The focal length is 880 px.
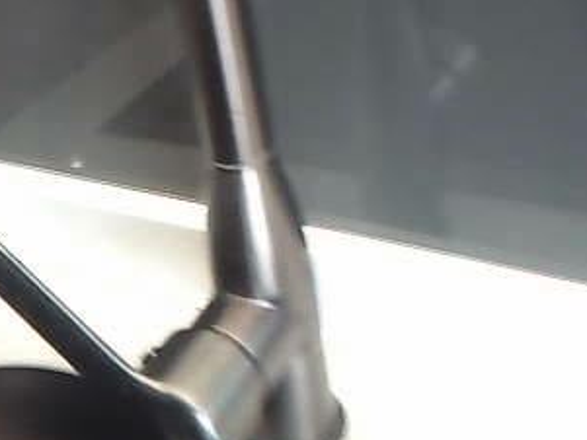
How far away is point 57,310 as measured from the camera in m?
0.30

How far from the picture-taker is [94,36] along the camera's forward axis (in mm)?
406

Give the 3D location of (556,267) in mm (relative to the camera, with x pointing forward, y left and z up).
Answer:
(372, -108, -19)

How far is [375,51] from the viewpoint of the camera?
0.35 meters

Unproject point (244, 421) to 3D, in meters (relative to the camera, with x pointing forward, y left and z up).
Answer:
(0.313, 0.017, -0.070)

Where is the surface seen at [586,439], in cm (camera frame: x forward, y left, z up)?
(37.6, -11.9, -8.9)

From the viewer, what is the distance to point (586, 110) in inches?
12.78

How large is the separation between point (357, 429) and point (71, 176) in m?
0.21

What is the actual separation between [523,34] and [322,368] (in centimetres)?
15.6

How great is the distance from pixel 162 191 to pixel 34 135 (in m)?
0.08

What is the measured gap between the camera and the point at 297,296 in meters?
0.34

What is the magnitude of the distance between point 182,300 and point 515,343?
0.547 ft

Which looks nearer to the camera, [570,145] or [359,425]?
[570,145]

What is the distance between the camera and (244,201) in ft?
1.05

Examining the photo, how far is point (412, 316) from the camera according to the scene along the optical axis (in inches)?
15.91

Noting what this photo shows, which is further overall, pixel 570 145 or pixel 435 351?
pixel 435 351

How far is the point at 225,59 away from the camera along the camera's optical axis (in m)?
0.29

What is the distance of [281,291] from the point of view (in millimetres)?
337

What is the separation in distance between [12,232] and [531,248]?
0.29 meters

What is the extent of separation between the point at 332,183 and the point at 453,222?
2.18 inches

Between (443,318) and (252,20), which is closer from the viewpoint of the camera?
(252,20)

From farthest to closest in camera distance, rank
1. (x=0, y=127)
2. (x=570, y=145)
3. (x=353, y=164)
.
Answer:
(x=0, y=127) → (x=353, y=164) → (x=570, y=145)

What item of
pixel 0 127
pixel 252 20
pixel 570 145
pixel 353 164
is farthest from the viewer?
pixel 0 127
